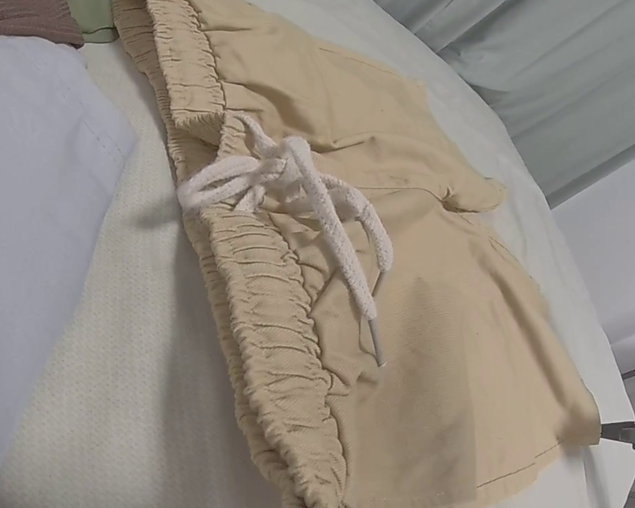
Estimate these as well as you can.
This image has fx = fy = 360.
From where this photo was taken, how far away is pixel x=473, y=79?
133.6 cm
Please compute the straight-line distance between pixel x=136, y=171 and pixel x=303, y=322.
10.5 cm
Depth estimate for pixel x=251, y=255, please.
12.4 cm
please estimate depth for pixel x=103, y=81
16.9 cm
